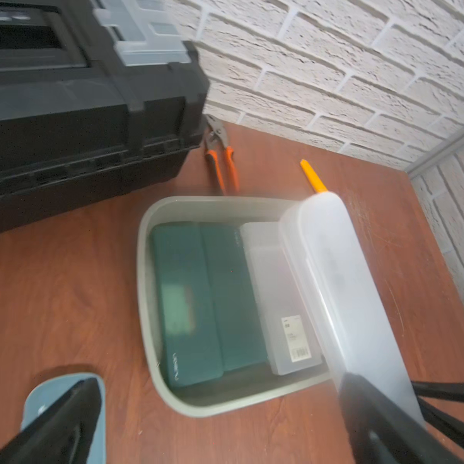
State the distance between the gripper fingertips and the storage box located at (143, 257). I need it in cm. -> About 24.1cm.
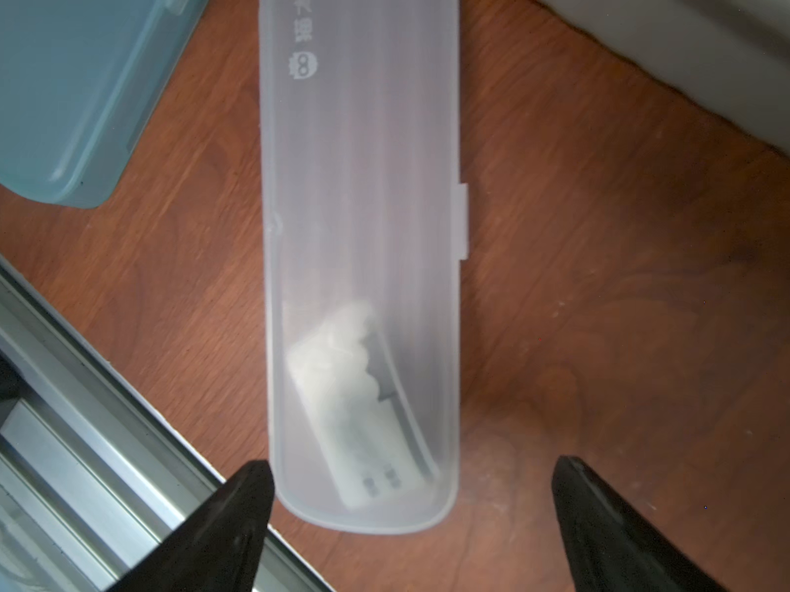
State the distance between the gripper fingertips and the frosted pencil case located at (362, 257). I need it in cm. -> About 7.3cm.
